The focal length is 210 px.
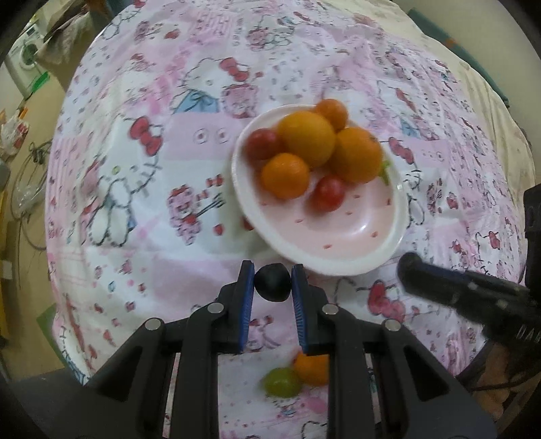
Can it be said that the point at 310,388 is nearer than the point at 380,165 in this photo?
Yes

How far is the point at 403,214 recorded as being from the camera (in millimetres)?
201

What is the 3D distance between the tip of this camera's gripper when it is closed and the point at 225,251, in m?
0.058

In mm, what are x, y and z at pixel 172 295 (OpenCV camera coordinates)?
(-79, 63, 145)

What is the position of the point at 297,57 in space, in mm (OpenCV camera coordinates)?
(41, -255, 259)

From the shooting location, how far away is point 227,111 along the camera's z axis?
8.19 inches

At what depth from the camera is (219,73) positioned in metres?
0.224

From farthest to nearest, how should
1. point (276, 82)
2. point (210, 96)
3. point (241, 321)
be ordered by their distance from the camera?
point (276, 82)
point (210, 96)
point (241, 321)

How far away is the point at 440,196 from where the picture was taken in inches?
9.89

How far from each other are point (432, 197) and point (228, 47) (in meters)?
0.402

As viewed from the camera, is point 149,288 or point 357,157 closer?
point 149,288

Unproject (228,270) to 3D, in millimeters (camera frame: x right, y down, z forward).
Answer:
(-36, 45, 170)

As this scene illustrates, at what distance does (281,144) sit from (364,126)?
15.6 cm

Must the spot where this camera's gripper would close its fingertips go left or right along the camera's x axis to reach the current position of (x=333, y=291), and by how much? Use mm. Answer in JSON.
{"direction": "right", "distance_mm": 59}

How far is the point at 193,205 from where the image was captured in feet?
0.577

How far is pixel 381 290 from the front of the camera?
7.44 inches

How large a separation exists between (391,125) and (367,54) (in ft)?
0.770

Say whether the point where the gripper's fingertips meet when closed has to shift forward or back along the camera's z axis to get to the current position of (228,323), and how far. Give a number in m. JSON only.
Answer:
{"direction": "back", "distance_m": 0.057}

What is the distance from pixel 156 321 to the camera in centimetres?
6.6

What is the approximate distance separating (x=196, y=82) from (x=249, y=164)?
143 mm

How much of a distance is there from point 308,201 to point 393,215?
3.95 inches

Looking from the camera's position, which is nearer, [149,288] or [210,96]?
[149,288]

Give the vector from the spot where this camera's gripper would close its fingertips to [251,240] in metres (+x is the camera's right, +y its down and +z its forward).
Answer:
(-0.018, -0.014, 0.050)

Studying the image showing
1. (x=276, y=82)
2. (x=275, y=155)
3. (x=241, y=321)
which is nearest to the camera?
(x=241, y=321)

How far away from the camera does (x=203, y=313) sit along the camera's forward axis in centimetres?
7.3

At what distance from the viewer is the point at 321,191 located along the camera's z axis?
0.191 m

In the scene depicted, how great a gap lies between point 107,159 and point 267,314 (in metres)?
0.206
